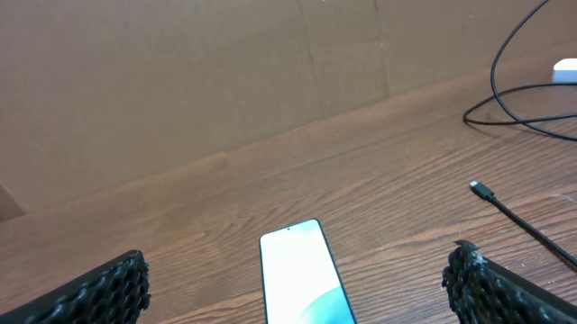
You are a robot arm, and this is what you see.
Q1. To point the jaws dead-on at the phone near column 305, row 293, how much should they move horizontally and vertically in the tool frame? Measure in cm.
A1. It's 1.6 cm right and 16.0 cm down in the gripper's frame.

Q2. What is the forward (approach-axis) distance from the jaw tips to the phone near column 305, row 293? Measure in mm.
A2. 122 mm in the pointing direction.

